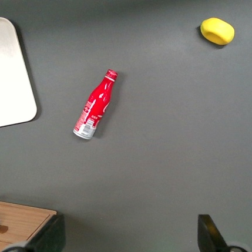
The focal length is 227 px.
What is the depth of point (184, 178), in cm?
65.7
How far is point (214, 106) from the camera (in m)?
0.62
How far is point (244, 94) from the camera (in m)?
0.62
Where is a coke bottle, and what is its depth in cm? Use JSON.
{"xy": [94, 106], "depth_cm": 57.9}
